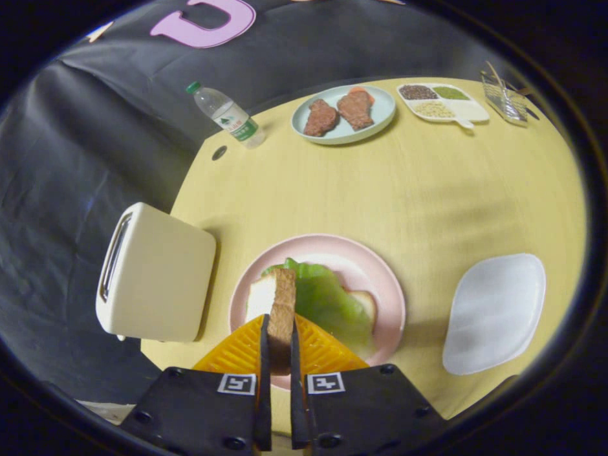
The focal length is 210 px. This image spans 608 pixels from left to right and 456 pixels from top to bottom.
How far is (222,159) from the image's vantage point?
509 mm

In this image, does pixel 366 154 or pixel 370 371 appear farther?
pixel 366 154

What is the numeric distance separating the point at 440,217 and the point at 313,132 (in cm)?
26.8

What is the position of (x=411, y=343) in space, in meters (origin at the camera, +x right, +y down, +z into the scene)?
(0.116, 0.134, 0.168)

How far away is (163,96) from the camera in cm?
46.9

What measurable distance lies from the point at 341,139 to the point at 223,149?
38.0 cm

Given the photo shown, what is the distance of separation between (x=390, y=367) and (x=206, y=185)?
54.0 cm

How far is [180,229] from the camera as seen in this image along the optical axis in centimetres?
27.8

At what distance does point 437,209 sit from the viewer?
8.64 inches

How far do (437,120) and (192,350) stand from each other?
0.607m

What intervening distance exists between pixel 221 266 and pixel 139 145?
648 millimetres

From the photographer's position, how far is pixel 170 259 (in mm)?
254

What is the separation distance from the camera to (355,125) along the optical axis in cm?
31.5

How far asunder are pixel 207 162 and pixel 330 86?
0.465 m

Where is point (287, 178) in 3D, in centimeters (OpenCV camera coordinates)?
(-2.7, -9.9, 35.7)

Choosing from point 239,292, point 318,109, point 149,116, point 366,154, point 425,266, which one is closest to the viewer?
point 425,266

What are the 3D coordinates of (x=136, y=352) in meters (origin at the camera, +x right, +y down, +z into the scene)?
(-0.588, 0.512, 0.443)

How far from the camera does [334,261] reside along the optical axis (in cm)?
24.1

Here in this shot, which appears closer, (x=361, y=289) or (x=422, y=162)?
(x=361, y=289)

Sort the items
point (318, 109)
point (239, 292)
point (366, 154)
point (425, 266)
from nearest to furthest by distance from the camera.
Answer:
point (425, 266), point (239, 292), point (366, 154), point (318, 109)

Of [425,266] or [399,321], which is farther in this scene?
[425,266]

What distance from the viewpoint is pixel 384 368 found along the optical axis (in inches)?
2.54

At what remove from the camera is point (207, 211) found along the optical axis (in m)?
0.422
